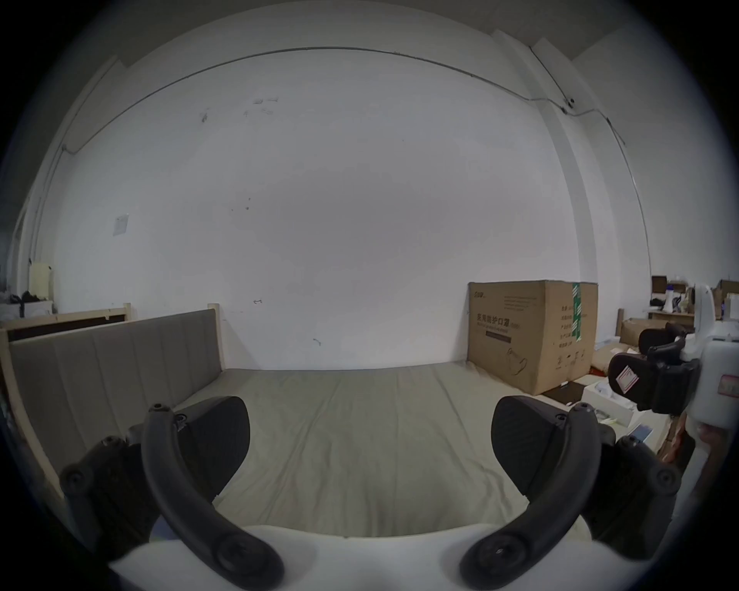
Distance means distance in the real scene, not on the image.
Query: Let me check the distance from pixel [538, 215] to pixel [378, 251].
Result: Around 1370 millimetres
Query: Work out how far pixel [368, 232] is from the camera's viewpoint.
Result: Around 1189 millimetres
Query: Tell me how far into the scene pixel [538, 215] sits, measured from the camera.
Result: Around 1341 millimetres
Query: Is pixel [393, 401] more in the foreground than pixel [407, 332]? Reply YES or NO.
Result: YES
